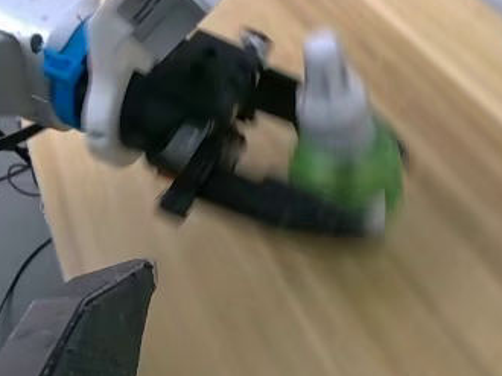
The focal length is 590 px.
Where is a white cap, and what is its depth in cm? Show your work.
Pixel: (333, 110)
Opposite edges: (321, 31), (341, 156)
Size in the image = sqrt((341 - 321)**2 + (156 - 31)**2) = 127 px
Physical size ~ 5.1 cm
Distance = focal length * physical size / size in the image = 590 * 5.1 / 127 = 23.7 cm
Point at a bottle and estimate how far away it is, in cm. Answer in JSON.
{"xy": [347, 160], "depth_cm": 25.1}
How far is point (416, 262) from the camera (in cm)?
26.6
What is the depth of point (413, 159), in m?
0.301
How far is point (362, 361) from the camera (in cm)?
24.4
